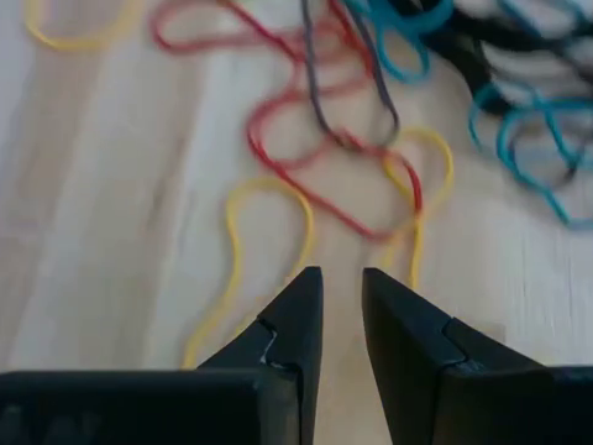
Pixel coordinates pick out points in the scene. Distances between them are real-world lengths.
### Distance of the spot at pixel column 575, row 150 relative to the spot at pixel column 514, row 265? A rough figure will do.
6 centimeters

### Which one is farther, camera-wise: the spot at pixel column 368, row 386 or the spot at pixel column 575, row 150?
the spot at pixel column 575, row 150

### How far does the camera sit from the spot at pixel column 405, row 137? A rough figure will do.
17 centimeters

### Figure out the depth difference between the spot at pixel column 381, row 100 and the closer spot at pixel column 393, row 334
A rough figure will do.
9 centimeters

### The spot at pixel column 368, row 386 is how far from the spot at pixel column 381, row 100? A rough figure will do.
12 centimeters

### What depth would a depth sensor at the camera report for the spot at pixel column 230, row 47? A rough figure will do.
18 centimeters

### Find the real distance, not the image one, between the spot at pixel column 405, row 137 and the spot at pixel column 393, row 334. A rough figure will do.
11 centimeters

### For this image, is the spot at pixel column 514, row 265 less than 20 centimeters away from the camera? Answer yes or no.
yes

